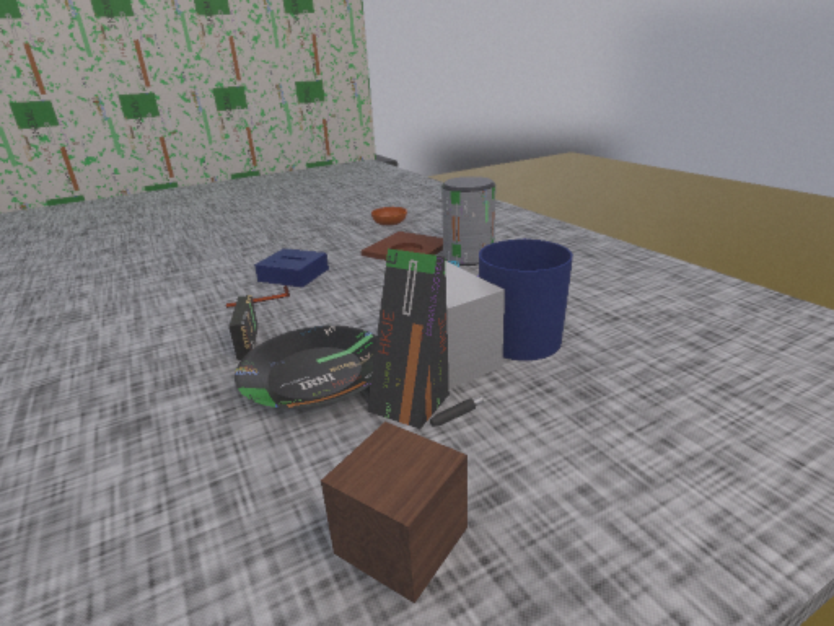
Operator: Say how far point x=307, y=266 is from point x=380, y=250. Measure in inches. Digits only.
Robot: 5.1
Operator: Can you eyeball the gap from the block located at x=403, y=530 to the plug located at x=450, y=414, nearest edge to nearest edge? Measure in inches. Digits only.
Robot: 2.7
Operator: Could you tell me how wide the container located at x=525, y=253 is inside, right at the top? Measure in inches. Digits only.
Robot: 3.3
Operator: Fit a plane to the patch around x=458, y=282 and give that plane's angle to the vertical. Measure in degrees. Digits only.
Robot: 90
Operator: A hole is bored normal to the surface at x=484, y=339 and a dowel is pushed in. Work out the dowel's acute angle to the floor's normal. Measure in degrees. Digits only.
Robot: 90
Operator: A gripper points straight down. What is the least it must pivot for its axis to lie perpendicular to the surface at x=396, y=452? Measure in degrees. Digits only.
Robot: 0
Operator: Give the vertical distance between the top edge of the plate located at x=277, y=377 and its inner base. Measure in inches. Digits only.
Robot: 0.4
